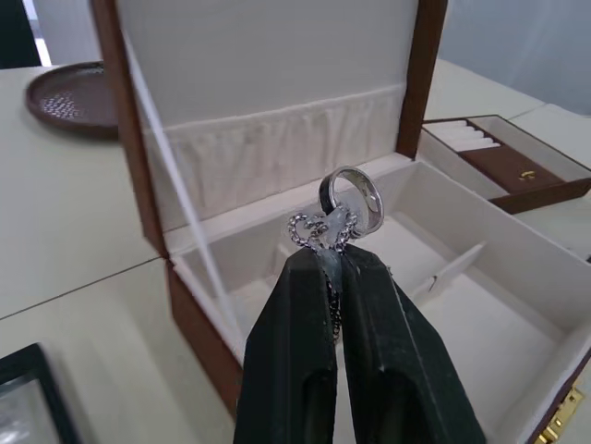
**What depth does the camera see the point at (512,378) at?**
Around 8.6 inches.

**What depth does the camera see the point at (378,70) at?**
Around 10.3 inches.

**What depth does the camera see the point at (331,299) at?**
Around 3.3 inches.

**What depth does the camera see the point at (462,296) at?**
Around 10.5 inches.

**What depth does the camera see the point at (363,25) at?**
Around 9.3 inches.

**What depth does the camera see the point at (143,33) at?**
Around 6.2 inches.

